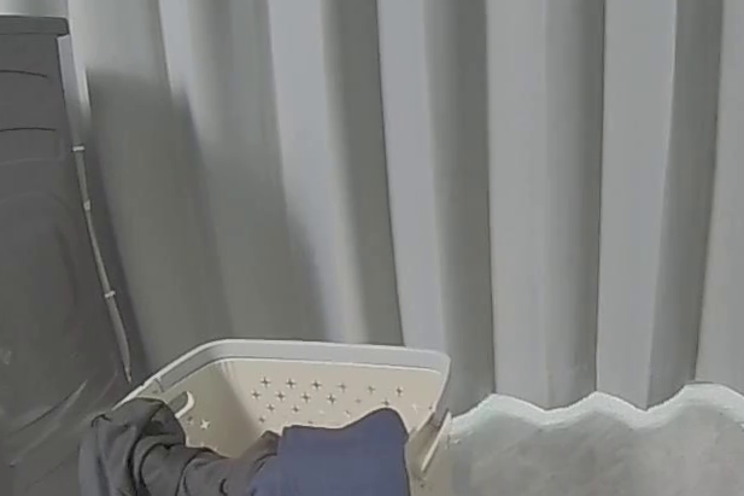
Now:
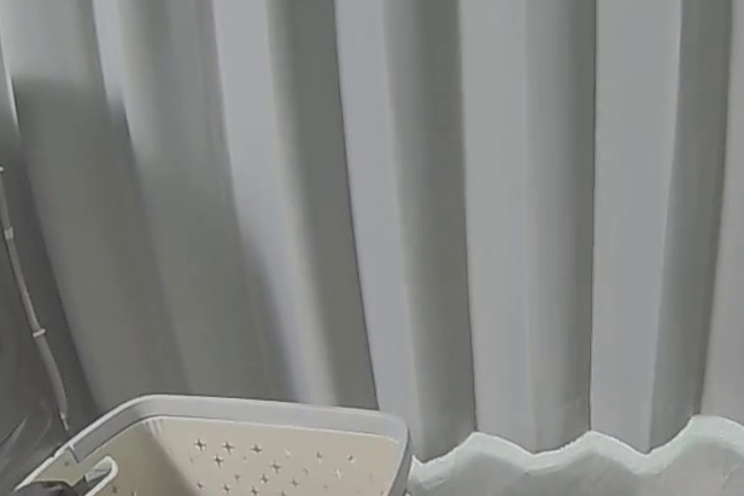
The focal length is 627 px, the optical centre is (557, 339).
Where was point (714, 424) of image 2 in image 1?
[708, 389]
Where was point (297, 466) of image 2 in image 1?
[351, 398]
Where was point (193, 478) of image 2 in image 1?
[256, 413]
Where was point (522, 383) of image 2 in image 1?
[537, 348]
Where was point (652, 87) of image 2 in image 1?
[653, 88]
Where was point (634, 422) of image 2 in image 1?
[635, 383]
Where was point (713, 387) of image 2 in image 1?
[706, 353]
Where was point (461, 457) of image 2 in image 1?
[481, 415]
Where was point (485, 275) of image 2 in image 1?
[506, 251]
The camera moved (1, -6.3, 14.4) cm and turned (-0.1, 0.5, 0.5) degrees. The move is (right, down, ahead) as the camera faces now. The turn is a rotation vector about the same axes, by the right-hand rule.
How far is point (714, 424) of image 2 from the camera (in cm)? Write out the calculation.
Match in image 1: (708, 389)
Lens distortion: small
Without the rotation = (708, 389) rotated by (0.1, -0.5, -0.5) degrees = (703, 387)
Shift in y = 387 - 424 = -37 px
Pixels from centre = 387 - 339 = 48 px
Depth = (focal length × move down - pixels from centre × move ahead) / shift = (627 × (-6.3) - 48 × 14.4) / (-37) = (-3950.1 - 691.2) / (-37) = -4641.3 / (-37) = 125.4 cm
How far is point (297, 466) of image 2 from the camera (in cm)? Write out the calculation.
Match in image 1: (351, 398)
Lens distortion: too large to triangulate
Depth ≈ 66.8 cm
